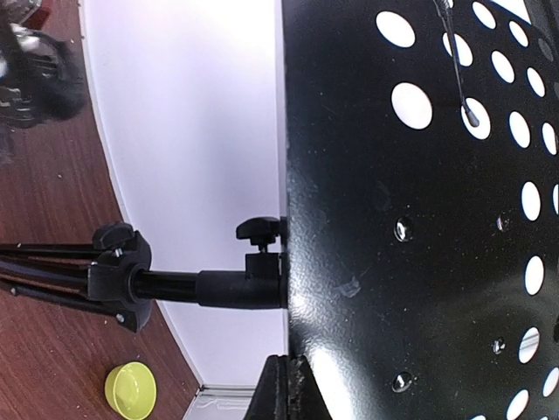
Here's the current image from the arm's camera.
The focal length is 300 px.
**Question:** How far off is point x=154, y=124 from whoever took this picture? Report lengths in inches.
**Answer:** 21.7 inches

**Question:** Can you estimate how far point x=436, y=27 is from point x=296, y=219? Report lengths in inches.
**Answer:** 5.2 inches

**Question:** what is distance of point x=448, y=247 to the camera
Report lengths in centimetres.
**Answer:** 11.0 centimetres

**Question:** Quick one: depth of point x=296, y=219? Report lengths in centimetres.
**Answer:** 9.8 centimetres

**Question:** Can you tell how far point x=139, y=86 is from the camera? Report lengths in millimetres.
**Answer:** 534 millimetres

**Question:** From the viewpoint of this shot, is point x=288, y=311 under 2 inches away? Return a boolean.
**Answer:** false

